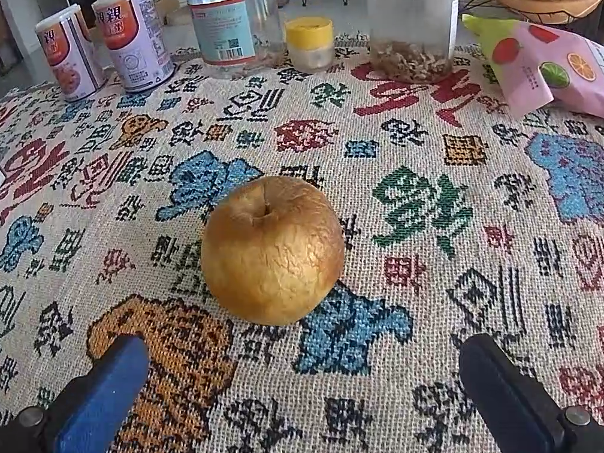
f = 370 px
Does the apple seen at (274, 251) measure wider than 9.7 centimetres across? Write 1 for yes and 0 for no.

0

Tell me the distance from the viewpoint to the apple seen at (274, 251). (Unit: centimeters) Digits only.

14.2

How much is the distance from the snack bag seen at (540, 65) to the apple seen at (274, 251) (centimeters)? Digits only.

26.2

